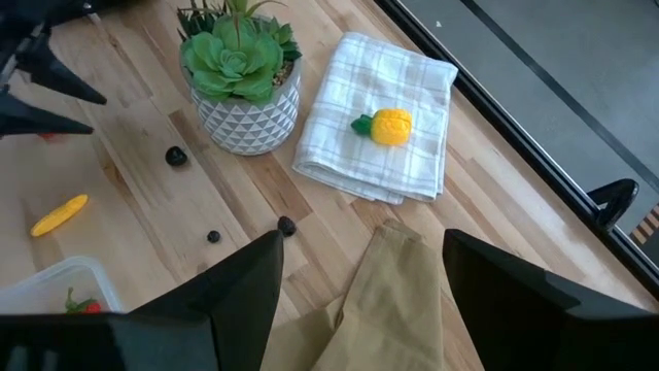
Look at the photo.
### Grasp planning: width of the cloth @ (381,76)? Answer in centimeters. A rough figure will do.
It's about 20 cm across.

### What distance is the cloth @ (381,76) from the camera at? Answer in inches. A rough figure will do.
The depth is 20 in.

